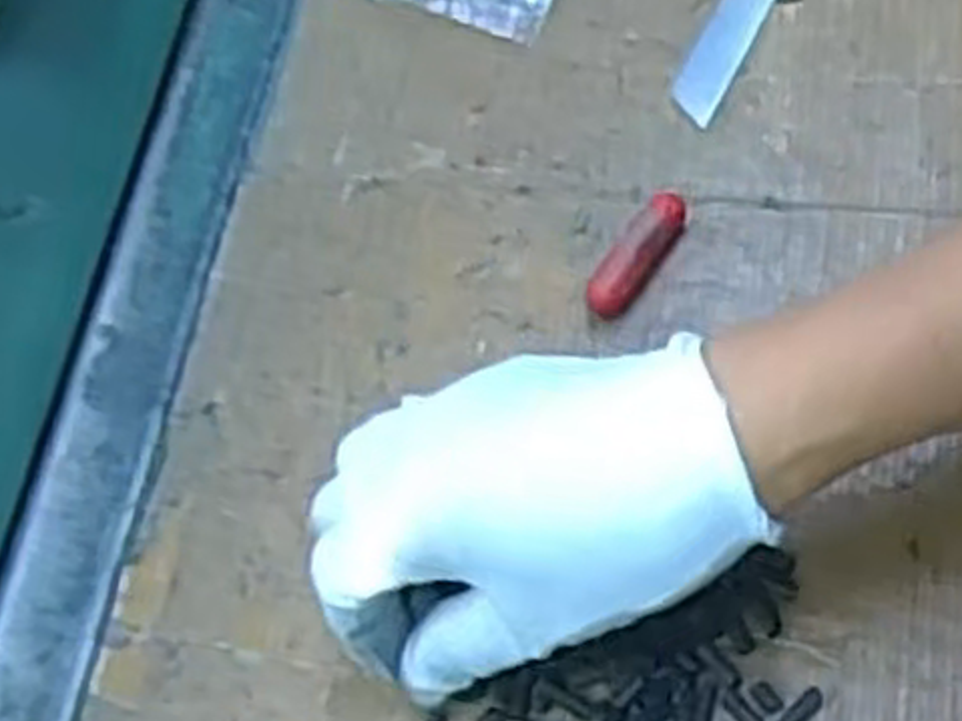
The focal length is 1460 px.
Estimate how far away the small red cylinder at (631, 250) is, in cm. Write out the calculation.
Edge pixels: (683, 197), (592, 320)
True size ≈ 5.0 cm
Size in the image = sqrt((683 - 592)^2 + (320 - 197)^2) = 153 px
Distance = focal length * true size / size in the image = 1460 * 5.0 / 153 = 47.7 cm
